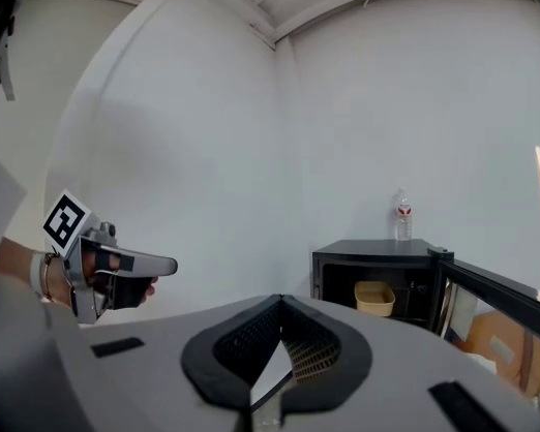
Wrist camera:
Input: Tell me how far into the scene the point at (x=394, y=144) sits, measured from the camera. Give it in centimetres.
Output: It's 56.1 centimetres away.
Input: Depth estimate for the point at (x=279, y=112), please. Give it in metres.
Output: Approximately 0.982 metres.
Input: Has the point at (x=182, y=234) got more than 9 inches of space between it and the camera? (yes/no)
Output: yes
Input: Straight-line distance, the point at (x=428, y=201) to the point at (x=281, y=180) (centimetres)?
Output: Approximately 77.3 centimetres.
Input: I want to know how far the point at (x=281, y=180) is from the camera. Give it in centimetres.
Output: It's 94.0 centimetres away.
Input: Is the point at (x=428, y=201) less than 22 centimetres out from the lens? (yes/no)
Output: no
